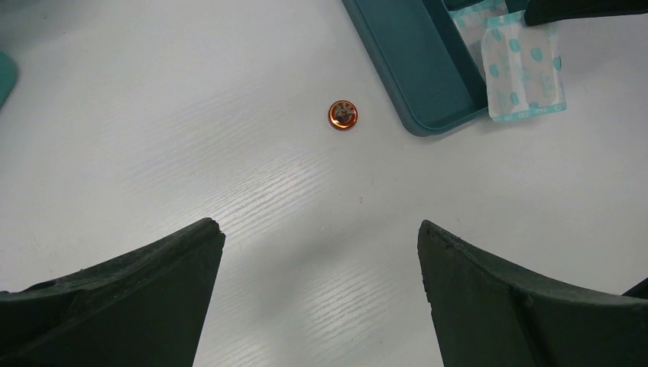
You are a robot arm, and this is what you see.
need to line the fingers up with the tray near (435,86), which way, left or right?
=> right
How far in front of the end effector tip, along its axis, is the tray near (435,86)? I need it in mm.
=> 189 mm
